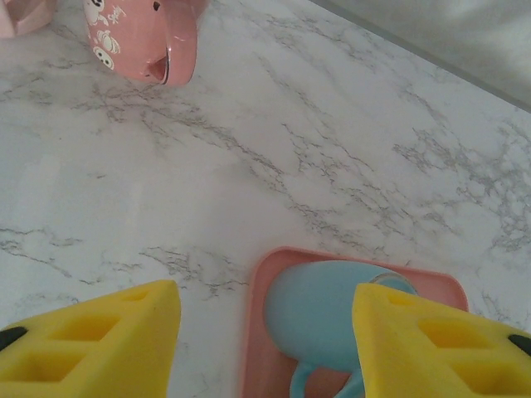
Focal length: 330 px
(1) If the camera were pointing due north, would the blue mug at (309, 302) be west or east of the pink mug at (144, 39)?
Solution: east
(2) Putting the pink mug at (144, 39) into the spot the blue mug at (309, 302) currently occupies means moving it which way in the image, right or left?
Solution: right
